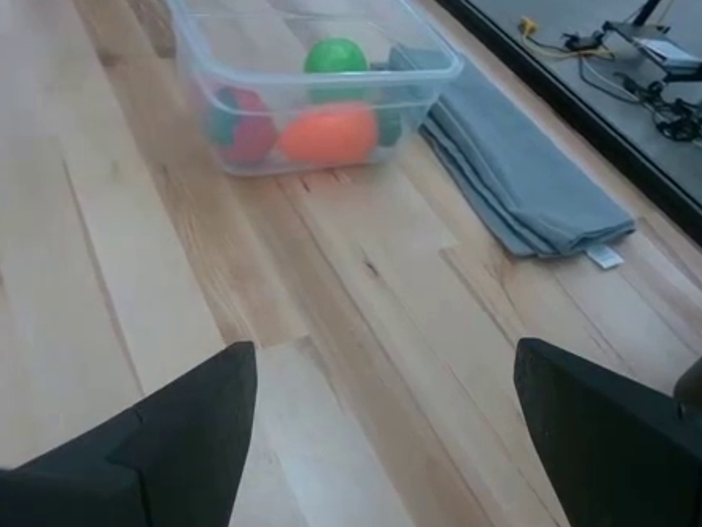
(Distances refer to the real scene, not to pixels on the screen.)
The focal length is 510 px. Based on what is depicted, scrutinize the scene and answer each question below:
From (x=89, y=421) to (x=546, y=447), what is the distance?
0.195m

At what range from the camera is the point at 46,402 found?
0.215m

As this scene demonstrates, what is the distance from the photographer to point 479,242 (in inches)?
14.27

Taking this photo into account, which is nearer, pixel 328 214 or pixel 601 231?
pixel 328 214

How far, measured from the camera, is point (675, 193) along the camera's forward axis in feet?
1.495

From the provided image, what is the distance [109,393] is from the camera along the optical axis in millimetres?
225

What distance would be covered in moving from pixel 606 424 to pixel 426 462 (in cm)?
18.7

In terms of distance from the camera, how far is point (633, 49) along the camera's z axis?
365.4 cm

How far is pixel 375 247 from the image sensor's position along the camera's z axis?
0.331 metres

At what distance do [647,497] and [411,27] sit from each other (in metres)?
0.364

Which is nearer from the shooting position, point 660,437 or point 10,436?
point 660,437

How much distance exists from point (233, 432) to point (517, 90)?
52.5cm

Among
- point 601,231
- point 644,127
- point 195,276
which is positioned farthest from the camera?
point 644,127

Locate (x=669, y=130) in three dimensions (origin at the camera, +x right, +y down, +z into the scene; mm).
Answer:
(1795, -749, 2938)

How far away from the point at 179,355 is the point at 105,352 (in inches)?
1.32

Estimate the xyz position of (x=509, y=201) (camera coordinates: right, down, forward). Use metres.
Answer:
(0.117, -0.046, 0.385)

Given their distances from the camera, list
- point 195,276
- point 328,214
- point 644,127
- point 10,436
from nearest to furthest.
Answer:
point 10,436 → point 195,276 → point 328,214 → point 644,127

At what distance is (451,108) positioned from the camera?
0.427 metres

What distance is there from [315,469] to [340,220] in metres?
0.161

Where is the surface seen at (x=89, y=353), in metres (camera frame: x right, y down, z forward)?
(-0.122, 0.042, 0.234)

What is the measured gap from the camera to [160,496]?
2.44 inches

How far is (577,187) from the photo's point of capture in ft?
1.373
